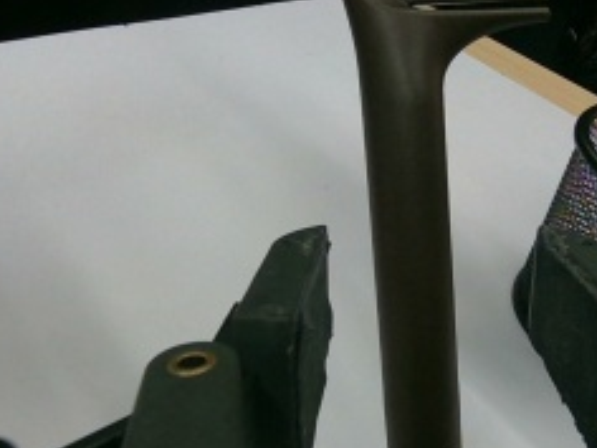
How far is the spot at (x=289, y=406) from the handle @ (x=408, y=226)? 0.034 meters
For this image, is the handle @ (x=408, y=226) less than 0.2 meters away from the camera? yes
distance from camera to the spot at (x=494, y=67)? 0.494 meters
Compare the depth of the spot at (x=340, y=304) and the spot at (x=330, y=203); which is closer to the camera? the spot at (x=340, y=304)
